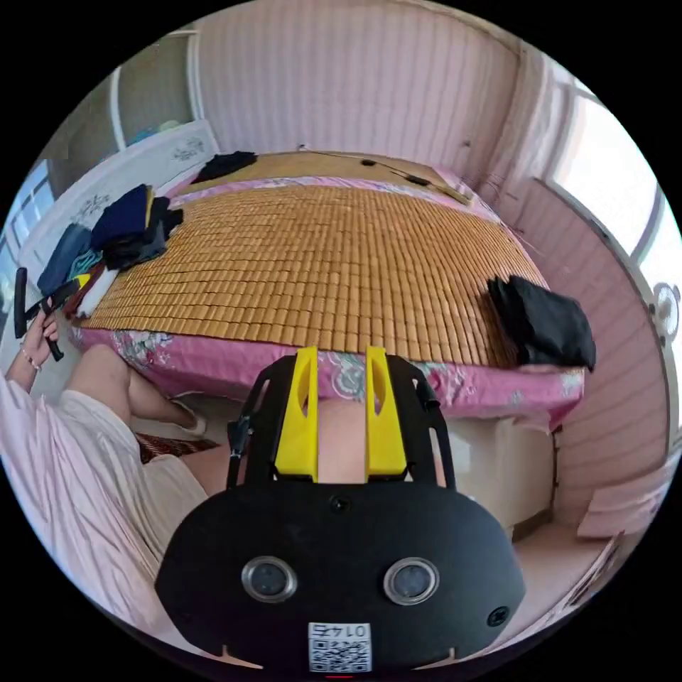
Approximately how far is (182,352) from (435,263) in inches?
29.67

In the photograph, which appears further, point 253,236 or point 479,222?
point 479,222

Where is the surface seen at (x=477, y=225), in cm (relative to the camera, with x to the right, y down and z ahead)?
(68.8, -62.6, 77.5)

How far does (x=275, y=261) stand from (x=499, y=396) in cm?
71.0

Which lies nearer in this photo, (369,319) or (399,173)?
(369,319)

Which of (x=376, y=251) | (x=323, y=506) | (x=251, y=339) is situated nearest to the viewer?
(x=323, y=506)

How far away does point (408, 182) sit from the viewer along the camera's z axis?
97.6 centimetres

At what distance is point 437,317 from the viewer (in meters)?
0.463

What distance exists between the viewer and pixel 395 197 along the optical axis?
2.661ft

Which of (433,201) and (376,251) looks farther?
(433,201)

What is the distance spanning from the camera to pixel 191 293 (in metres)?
0.455

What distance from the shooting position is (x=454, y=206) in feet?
2.843

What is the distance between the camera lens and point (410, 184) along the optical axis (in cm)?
96.4

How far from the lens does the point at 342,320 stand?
0.441m

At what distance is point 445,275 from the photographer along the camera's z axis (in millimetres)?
539

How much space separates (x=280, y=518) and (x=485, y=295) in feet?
2.268

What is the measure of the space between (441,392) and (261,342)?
405mm

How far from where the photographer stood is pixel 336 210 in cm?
69.1

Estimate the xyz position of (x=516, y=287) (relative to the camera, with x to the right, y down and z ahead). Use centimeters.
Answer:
(49.3, -17.1, 42.6)

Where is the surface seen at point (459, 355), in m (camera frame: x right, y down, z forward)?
(0.268, 0.019, 0.416)

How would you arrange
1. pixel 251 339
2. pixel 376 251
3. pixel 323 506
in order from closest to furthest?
pixel 323 506 < pixel 251 339 < pixel 376 251

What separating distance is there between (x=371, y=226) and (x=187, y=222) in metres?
0.859

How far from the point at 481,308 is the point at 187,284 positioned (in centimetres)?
86.6
